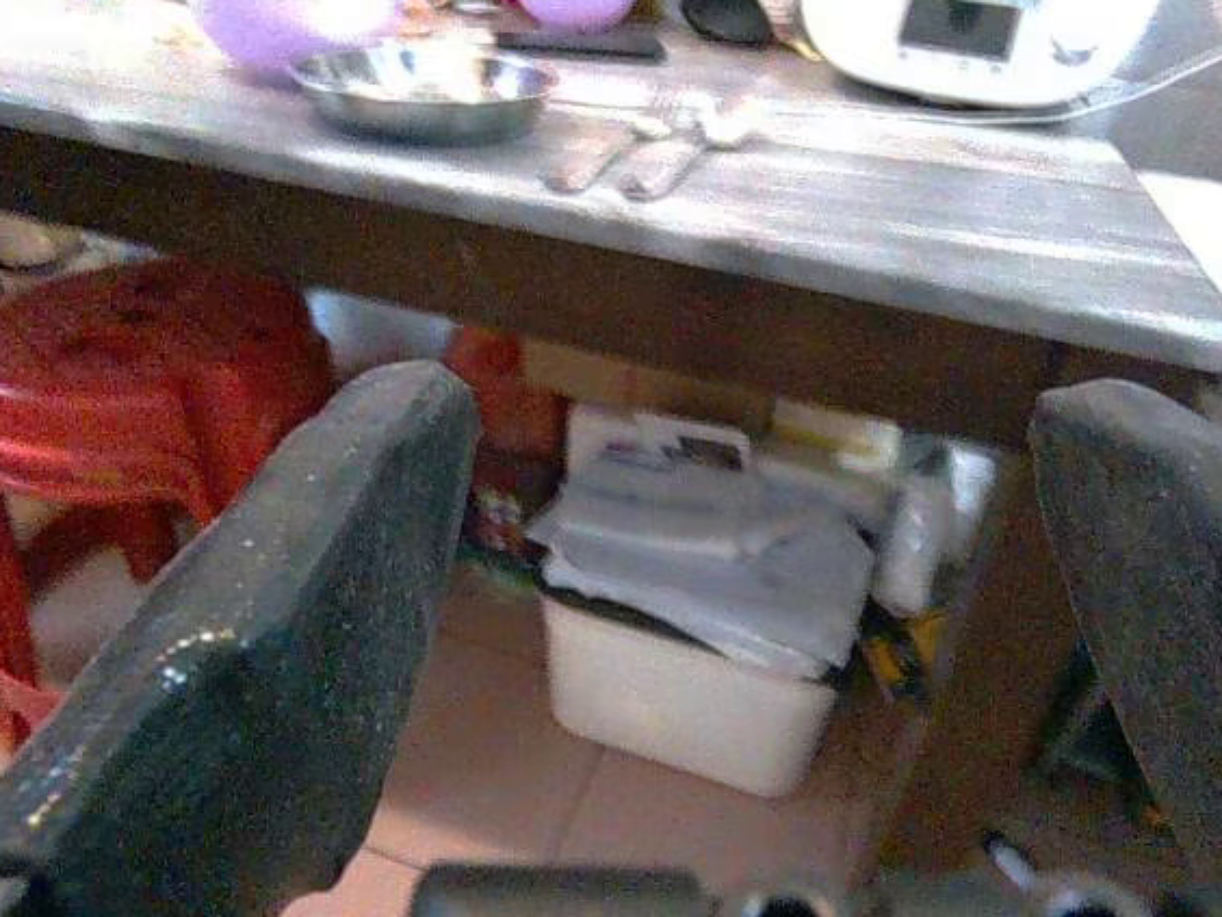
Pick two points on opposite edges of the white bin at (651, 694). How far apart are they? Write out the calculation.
Physical size ≈ 29.8 cm
Edge pixels: (547, 661), (815, 747)
Size in the image = sqrt((815 - 547)^2 + (747 - 661)^2) = 281 px
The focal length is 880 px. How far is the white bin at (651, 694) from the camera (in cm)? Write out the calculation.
Distance from the camera = focal length * physical size / size in the image = 880 * 29.8 / 281 = 93.3 cm
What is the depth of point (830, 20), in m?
0.745
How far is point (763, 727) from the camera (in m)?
0.900
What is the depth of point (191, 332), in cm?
81.4
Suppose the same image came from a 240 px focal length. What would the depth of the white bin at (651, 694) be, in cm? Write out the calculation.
Distance from the camera = focal length * physical size / size in the image = 240 * 29.8 / 281 = 25.5 cm
